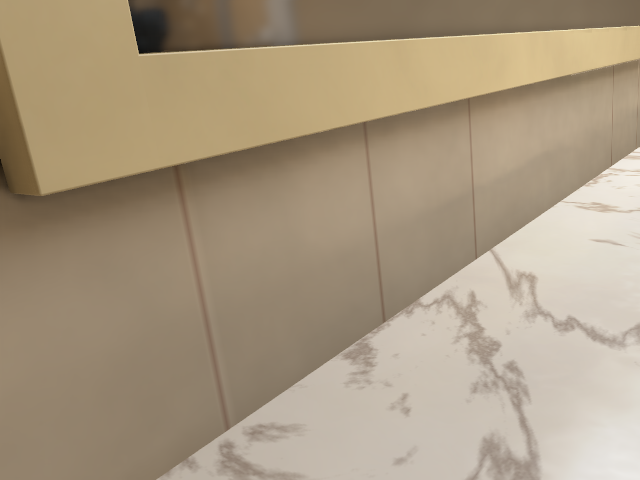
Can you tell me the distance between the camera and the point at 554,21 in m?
1.095

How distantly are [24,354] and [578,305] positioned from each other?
48.0 cm

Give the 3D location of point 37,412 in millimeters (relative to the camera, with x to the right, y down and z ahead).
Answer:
(-230, 141, 448)

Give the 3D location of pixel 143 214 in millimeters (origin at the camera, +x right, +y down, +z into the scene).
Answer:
(-161, -23, 503)

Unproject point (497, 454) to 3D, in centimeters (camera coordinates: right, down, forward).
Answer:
(10.7, 12.9, 33.1)

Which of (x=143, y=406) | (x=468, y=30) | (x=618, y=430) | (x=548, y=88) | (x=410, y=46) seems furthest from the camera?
(x=548, y=88)

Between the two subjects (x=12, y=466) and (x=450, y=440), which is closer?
(x=450, y=440)

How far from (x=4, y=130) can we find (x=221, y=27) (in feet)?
0.679

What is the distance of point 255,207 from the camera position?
60.4 cm

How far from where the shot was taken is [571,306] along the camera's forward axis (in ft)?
1.669

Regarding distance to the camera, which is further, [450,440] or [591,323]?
[591,323]

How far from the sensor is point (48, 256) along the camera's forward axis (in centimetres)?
44.3

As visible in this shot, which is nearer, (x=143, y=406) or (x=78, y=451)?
(x=78, y=451)

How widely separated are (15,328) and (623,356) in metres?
0.468

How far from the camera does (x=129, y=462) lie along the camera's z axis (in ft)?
1.693

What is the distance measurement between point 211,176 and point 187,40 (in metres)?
0.136

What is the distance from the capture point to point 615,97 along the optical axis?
5.318 ft

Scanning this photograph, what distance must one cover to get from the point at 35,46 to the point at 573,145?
1.310 m

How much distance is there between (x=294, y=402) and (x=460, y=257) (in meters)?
0.633

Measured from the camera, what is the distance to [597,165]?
5.083 feet

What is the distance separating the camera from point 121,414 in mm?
505

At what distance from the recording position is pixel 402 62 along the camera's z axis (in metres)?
0.692

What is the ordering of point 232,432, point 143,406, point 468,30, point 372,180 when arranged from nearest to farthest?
1. point 232,432
2. point 143,406
3. point 372,180
4. point 468,30
